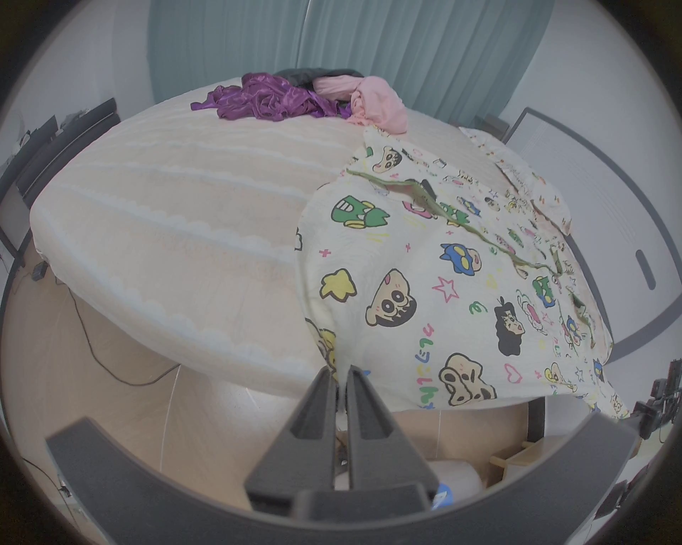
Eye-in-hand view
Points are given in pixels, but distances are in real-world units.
Q: I want to know how far the point at x=323, y=140 is from the point at x=264, y=198. Roughly is fine. Reply in plain English.
A: About 184 millimeters, straight-line.
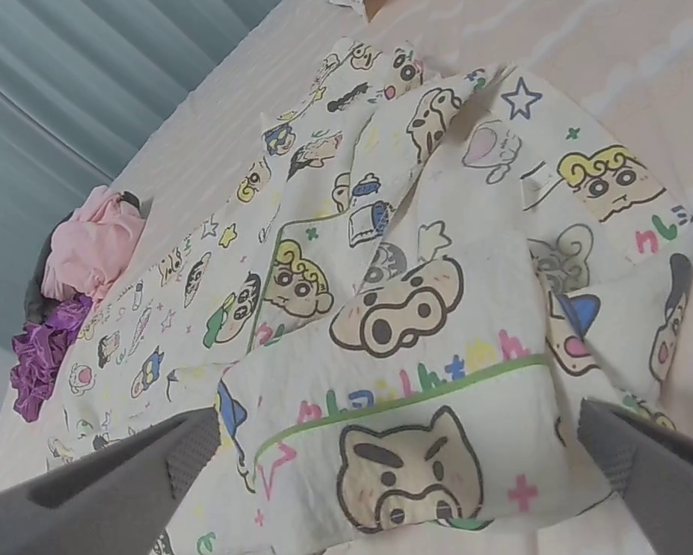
Q: I want to know how far the point at x=484, y=37 is from the point at x=79, y=443. Roughly is fine. Reply in plain English.
A: About 499 millimeters, straight-line.
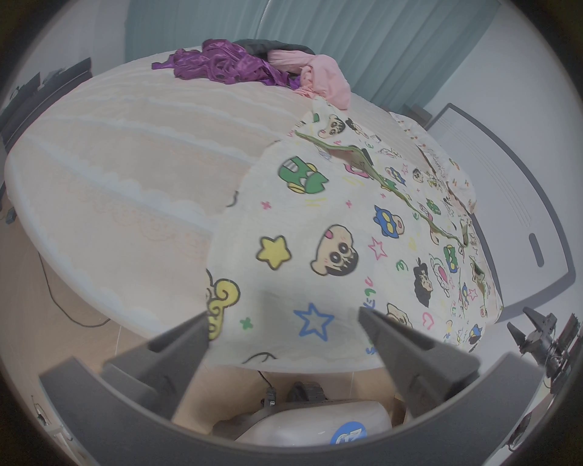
Q: I want to know how far the point at x=247, y=209 is from the point at x=268, y=133. Roughly is fine. Reply in plain English.
A: About 129 millimeters, straight-line.
